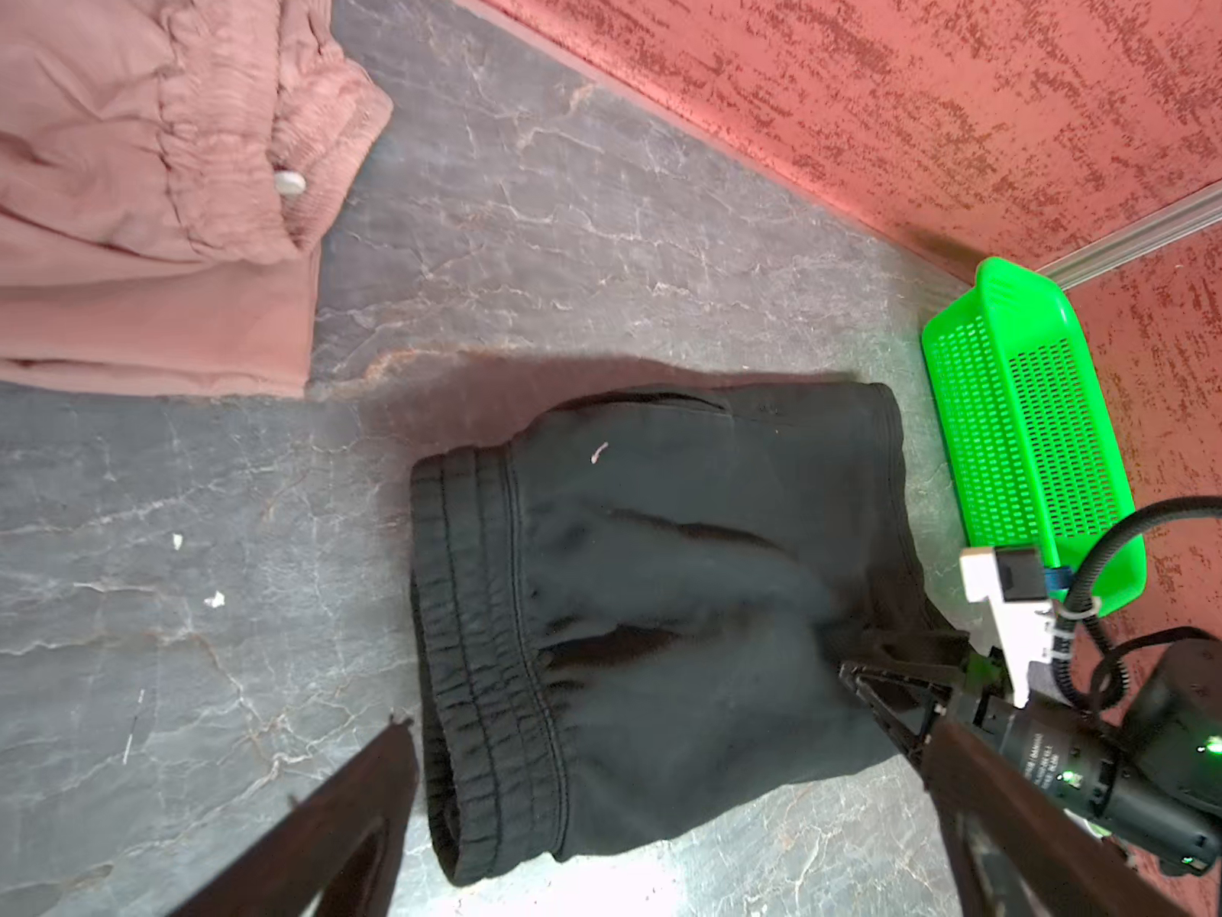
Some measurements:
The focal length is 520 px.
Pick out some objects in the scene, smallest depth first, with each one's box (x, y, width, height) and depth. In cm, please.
- black folded shorts: [412, 383, 534, 501]; 31.1 cm
- green plastic basket: [922, 258, 224, 356]; 51.4 cm

